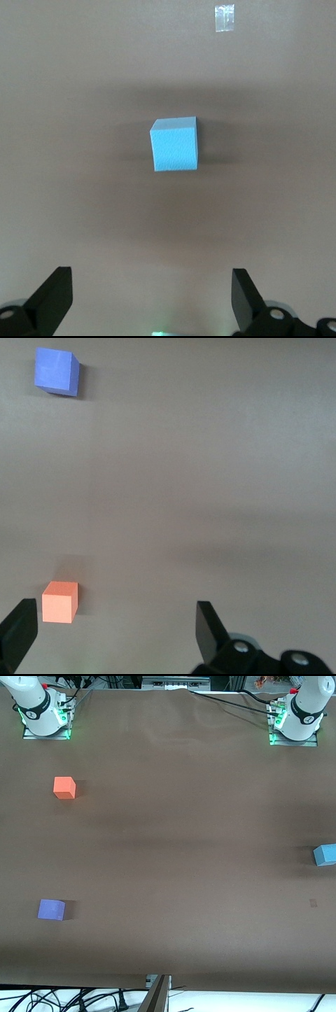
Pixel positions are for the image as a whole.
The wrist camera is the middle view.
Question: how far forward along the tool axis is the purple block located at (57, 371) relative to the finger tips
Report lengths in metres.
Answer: 0.322 metres.

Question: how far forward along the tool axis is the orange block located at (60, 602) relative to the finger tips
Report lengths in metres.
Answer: 0.367 metres.

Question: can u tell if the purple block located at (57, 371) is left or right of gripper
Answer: Left.

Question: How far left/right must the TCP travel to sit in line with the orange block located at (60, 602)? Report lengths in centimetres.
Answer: Left by 14.1 centimetres.

